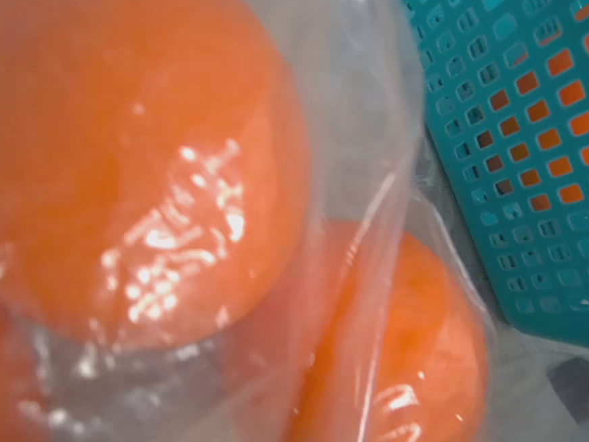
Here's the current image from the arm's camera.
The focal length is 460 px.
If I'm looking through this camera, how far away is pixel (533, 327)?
Pixel (533, 327) sits 21.2 centimetres from the camera.
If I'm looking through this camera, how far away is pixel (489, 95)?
Pixel (489, 95) sits 19.1 centimetres from the camera.
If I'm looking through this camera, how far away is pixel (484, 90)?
Pixel (484, 90) sits 19.2 centimetres from the camera.
